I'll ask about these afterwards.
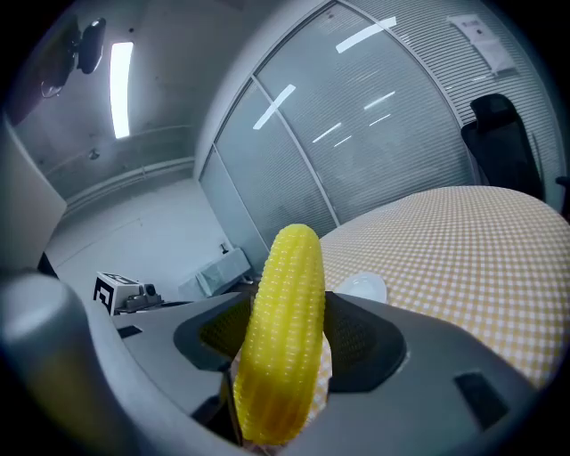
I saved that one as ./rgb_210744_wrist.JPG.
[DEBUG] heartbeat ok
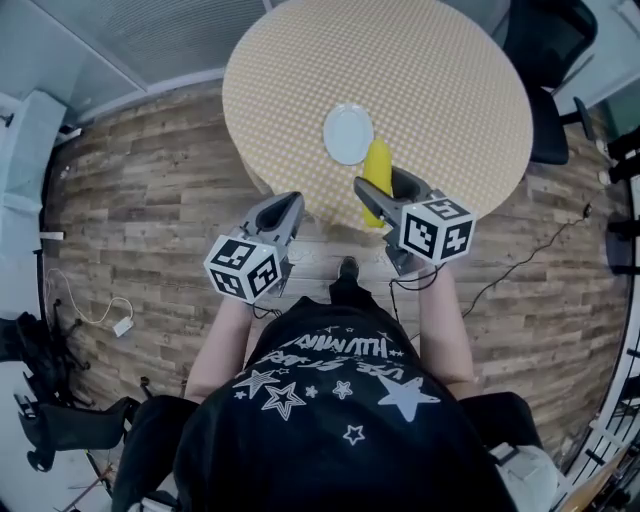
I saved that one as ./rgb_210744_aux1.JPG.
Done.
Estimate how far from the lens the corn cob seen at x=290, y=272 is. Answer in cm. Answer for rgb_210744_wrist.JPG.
Close to 7.8 centimetres.
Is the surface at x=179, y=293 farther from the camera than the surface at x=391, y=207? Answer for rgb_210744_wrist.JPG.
Yes.
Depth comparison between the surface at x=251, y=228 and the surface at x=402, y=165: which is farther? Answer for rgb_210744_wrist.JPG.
It would be the surface at x=251, y=228.
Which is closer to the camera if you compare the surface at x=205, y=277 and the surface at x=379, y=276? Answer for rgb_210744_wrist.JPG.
It looks like the surface at x=379, y=276 is nearer.
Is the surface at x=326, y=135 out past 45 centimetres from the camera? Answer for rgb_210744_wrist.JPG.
Yes.
